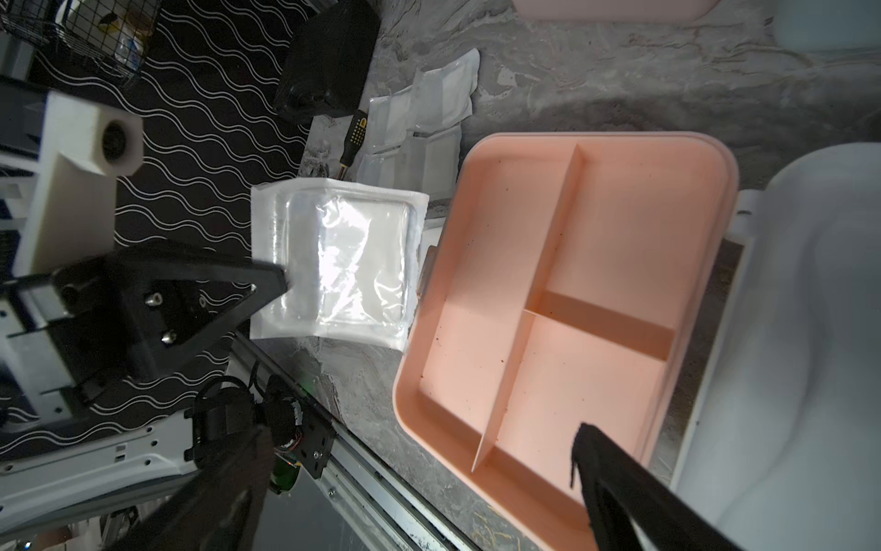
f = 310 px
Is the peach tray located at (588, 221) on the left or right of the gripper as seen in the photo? right
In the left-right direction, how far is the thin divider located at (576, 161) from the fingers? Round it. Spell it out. ten centimetres right
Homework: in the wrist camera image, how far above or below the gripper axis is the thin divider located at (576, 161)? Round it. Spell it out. six centimetres up
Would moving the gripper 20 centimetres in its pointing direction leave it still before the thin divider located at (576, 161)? no
